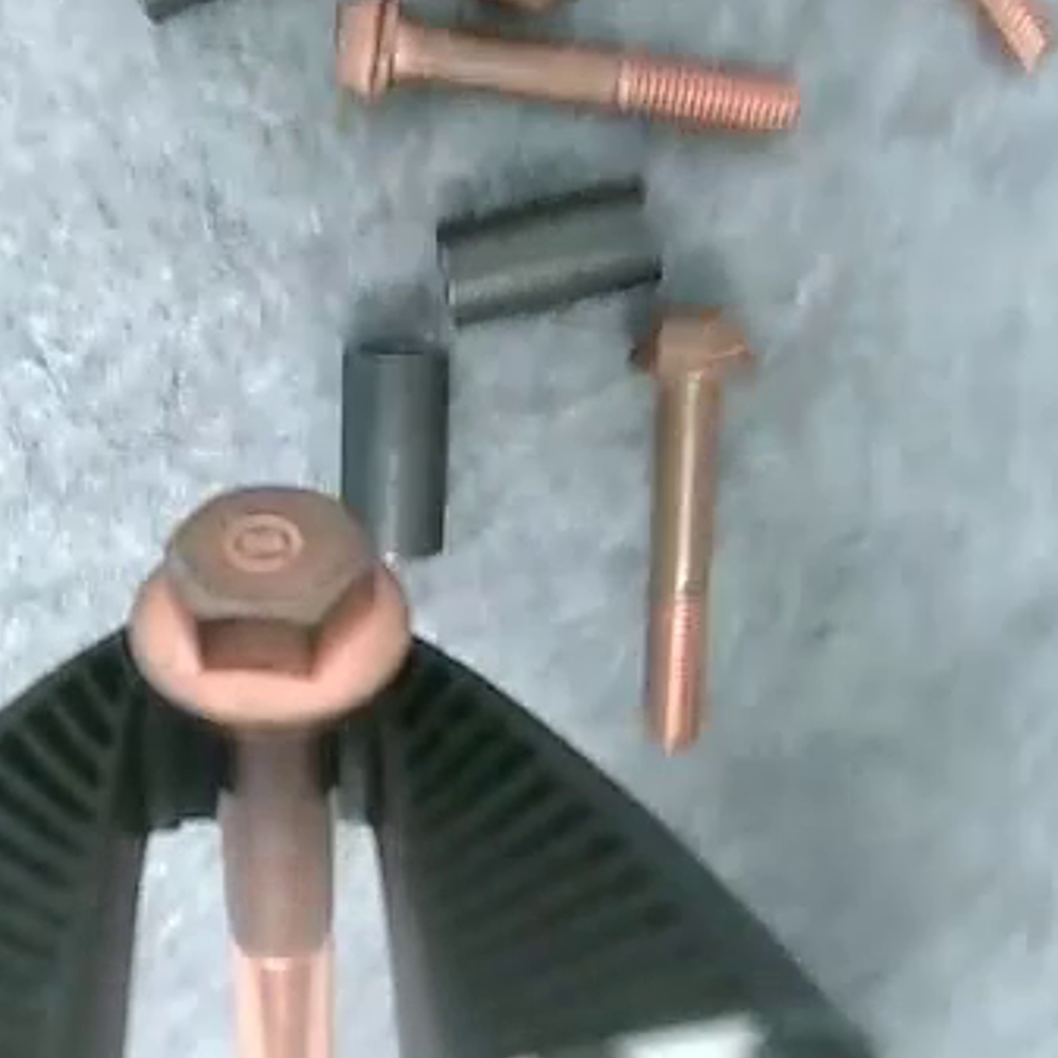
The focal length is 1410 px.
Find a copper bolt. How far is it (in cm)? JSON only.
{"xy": [381, 45], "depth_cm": 22.1}
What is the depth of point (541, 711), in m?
0.253
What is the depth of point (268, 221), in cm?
24.2
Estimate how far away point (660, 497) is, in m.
0.238
